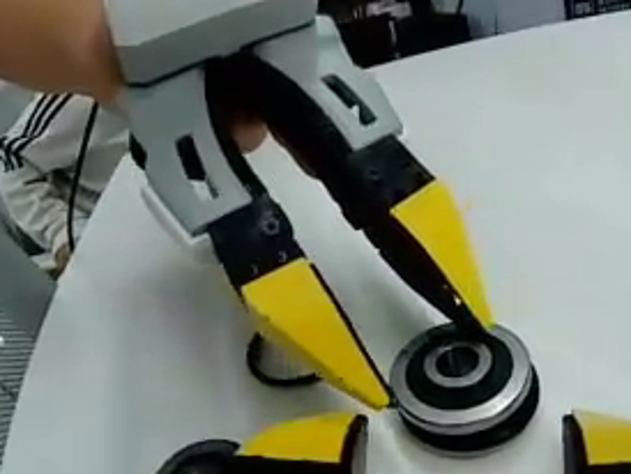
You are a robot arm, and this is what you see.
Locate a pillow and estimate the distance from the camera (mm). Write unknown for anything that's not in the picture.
unknown
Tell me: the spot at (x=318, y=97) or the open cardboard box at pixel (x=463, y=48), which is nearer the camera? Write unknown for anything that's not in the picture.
unknown
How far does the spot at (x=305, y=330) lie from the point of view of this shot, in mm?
128 millimetres.
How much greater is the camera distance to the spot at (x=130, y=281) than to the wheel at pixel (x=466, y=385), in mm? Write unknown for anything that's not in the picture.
160 millimetres.
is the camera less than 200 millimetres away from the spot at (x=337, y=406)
Yes.
